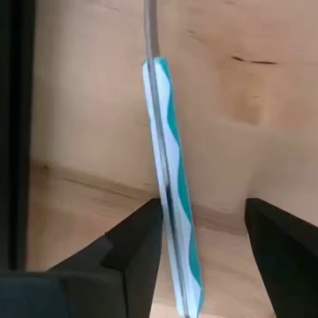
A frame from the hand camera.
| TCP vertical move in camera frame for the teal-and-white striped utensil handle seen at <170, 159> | Up. |
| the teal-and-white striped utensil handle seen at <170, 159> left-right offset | Left by 1.3 cm. |
